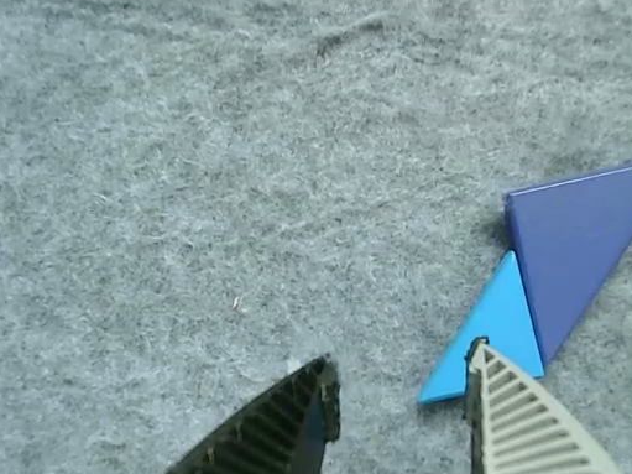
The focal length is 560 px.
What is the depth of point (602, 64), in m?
0.15
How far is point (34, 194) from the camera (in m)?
0.17
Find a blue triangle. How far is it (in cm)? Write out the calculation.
Location: (573, 227)
Endpoints: (513, 192), (618, 262)
Apparent size = √((618 - 513)² + (262 - 192)²) = 126 px
Actual size ≈ 3.2 cm
Depth = focal length × actual size / apparent size = 560 × 3.2 / 126 = 14.2 cm
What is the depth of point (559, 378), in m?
0.15
